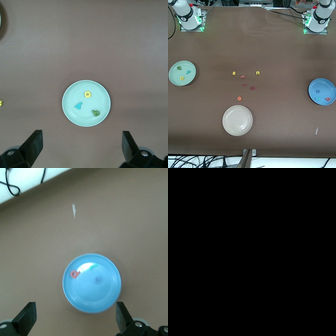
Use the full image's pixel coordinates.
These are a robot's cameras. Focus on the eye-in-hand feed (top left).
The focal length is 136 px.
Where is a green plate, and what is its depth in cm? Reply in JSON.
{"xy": [85, 118], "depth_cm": 58.5}
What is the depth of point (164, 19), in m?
0.520
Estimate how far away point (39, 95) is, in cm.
57.6
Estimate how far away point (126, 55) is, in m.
0.544
